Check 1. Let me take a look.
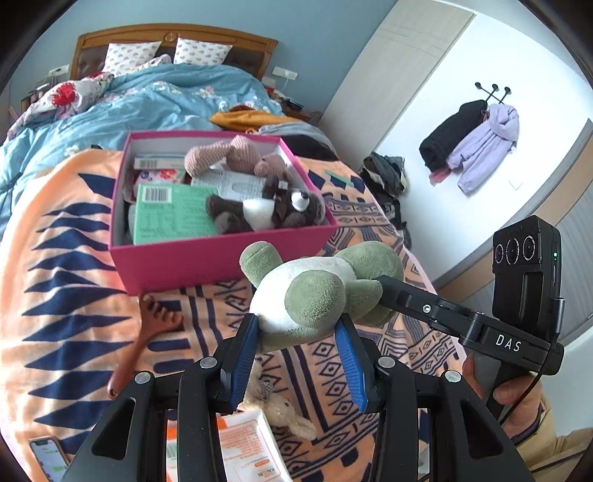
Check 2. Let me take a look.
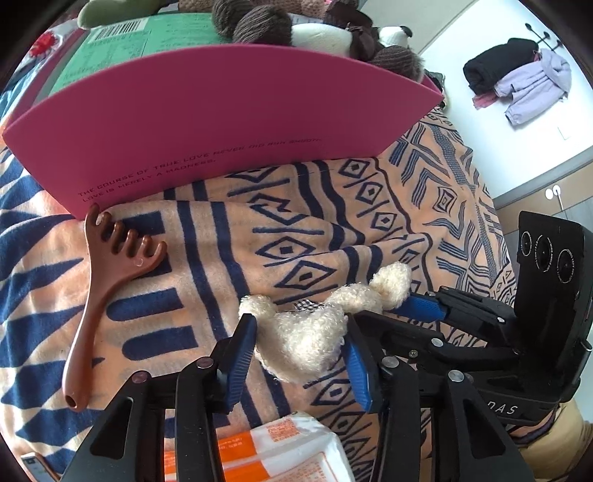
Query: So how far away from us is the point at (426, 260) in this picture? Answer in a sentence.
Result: The distance from the camera to the point at (426, 260) comes out to 217 millimeters.
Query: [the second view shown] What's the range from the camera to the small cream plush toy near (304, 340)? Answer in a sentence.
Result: From where the picture was taken, the small cream plush toy near (304, 340) is about 103 millimeters away.
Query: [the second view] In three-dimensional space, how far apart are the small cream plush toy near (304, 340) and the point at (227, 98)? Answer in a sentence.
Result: A string stretched from the small cream plush toy near (304, 340) to the point at (227, 98) would measure 123 millimeters.
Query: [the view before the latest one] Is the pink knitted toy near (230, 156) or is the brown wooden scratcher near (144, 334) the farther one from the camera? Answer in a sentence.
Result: Between the pink knitted toy near (230, 156) and the brown wooden scratcher near (144, 334), the more distant from the lens is the pink knitted toy.
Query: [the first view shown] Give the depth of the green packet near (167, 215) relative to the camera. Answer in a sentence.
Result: The green packet near (167, 215) has a depth from the camera of 218 millimeters.
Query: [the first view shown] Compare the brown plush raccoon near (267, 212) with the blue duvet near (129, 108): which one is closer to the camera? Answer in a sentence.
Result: Of the brown plush raccoon near (267, 212) and the blue duvet near (129, 108), the shallower in depth is the brown plush raccoon.
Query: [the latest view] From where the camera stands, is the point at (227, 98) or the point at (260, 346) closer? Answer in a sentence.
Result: Of the point at (227, 98) and the point at (260, 346), the camera is closer to the point at (227, 98).
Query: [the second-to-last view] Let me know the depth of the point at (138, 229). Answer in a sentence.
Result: The z-distance from the camera to the point at (138, 229) is 191 millimeters.
